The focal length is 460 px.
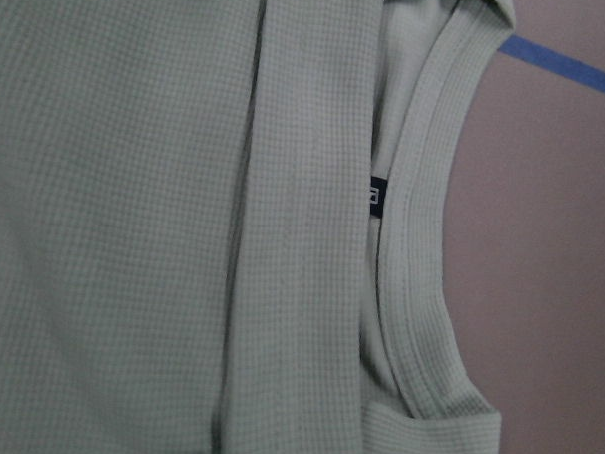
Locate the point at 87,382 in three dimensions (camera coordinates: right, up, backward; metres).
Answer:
(-0.062, -0.045, -0.134)

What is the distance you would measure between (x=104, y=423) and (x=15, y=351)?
0.106 ft

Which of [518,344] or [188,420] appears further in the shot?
[518,344]

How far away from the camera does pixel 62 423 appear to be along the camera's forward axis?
5.20 inches

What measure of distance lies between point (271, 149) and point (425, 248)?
0.067 meters

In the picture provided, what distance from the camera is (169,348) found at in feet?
0.465

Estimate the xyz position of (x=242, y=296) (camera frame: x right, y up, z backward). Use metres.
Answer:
(-0.019, -0.022, -0.147)

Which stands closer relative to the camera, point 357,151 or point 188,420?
point 188,420

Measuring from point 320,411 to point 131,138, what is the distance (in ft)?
0.350

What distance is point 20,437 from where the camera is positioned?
0.129 meters

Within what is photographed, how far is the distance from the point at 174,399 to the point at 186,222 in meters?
0.054

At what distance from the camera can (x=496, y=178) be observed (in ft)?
0.590

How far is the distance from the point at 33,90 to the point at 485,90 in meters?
0.159

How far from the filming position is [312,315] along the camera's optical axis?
15.4cm

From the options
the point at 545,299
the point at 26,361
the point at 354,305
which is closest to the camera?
the point at 26,361

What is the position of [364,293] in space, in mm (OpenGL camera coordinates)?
(22, -23, -162)

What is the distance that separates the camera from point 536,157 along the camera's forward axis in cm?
18.7

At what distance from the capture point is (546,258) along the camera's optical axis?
0.183 metres

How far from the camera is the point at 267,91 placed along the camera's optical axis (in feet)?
0.513

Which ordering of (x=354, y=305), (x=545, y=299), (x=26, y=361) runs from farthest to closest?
1. (x=545, y=299)
2. (x=354, y=305)
3. (x=26, y=361)

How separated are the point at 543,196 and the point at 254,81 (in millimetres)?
124

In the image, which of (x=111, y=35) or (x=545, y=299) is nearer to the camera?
(x=111, y=35)

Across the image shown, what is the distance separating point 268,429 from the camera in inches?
5.71
